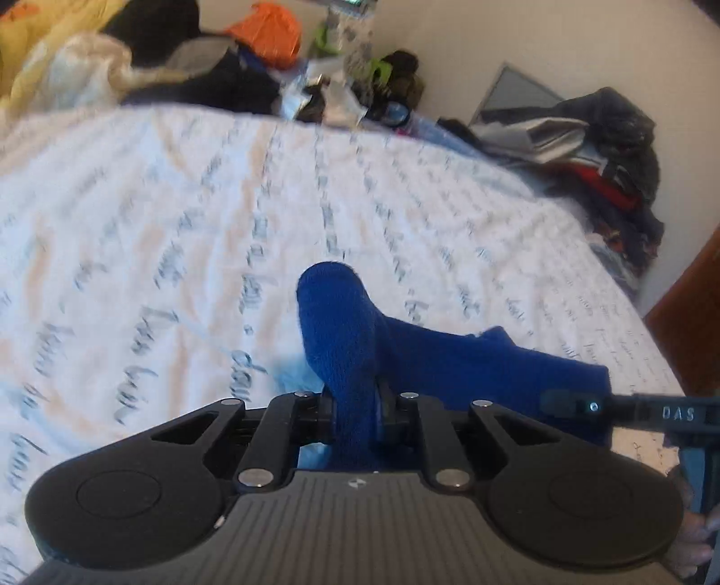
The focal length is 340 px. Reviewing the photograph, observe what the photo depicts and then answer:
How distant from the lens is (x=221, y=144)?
37.7 centimetres

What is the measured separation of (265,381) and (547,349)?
0.281 m

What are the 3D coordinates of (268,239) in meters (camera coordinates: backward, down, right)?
(-0.280, -0.055, -0.074)

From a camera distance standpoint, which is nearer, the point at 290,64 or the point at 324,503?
the point at 324,503

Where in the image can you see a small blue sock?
(450, 355)

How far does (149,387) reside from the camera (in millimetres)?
159

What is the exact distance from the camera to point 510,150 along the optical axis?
1.406 metres

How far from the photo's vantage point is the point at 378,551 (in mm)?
42

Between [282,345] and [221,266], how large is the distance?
0.083 meters

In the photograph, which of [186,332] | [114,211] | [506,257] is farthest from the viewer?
[506,257]

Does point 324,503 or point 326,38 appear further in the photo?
point 326,38

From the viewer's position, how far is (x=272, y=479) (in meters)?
0.059

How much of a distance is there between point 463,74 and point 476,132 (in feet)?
2.483

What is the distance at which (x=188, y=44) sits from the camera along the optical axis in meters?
0.577

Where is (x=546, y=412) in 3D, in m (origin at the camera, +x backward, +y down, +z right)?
(-0.181, 0.070, 0.123)

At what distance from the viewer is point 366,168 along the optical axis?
1.495 feet

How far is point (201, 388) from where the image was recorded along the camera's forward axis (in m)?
0.172

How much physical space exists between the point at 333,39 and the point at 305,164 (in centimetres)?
205.9
